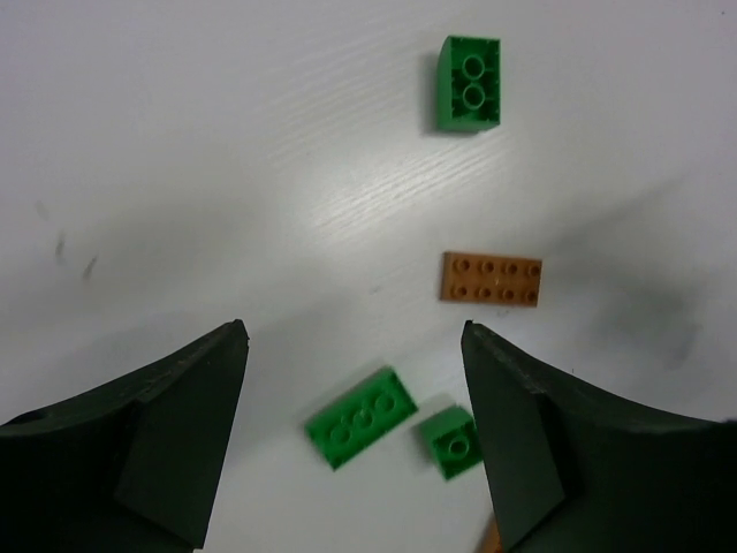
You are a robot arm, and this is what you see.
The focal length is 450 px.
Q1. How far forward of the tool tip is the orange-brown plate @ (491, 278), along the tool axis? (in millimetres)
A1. 97 millimetres

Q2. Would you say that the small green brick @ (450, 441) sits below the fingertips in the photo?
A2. Yes

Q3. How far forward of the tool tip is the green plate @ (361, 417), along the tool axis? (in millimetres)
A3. 28 millimetres

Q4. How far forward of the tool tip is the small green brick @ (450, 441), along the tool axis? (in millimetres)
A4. 16 millimetres

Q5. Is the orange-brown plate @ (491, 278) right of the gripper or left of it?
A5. Right

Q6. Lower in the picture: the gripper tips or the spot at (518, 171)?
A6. The gripper tips

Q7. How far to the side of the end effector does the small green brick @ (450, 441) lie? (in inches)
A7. 2.1 inches to the right

